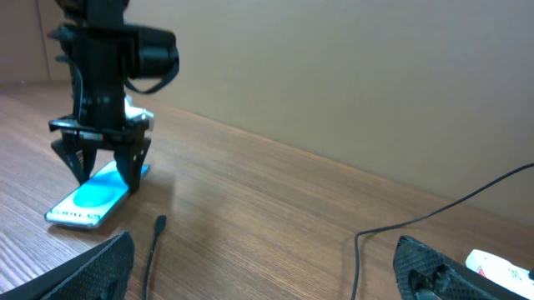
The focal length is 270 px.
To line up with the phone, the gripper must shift left.
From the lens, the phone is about 34.4 cm away.
